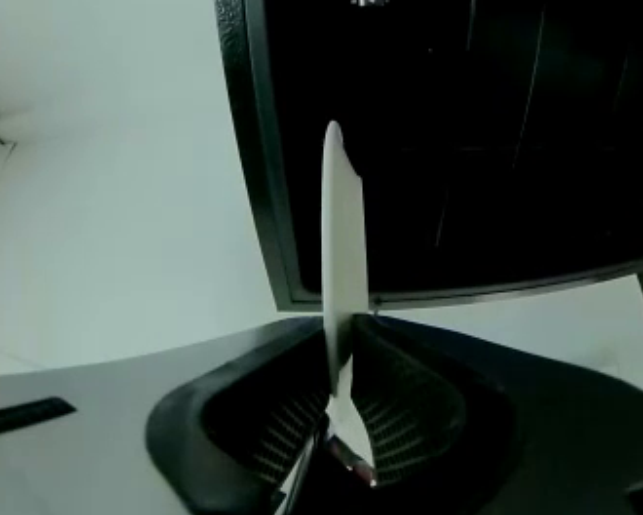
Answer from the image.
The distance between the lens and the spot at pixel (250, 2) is 13.5 centimeters.
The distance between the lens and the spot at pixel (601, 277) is 31.1 centimeters.
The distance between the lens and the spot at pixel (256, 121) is 19.3 centimeters.
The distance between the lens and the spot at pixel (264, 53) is 15.8 centimeters.
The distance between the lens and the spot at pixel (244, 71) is 16.7 centimeters.
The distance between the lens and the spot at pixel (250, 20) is 14.3 centimeters.
